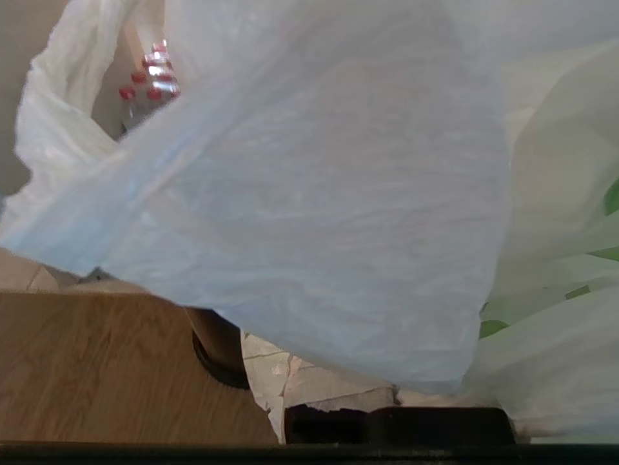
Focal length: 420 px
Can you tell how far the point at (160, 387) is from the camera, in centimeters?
The depth is 75.0cm.
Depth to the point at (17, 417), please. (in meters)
Depth: 0.729m.
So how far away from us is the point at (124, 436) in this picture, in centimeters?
Maybe 69.0cm.
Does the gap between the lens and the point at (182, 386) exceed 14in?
Yep
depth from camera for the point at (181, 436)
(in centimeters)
That's 69.1cm.
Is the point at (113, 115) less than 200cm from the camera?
Yep
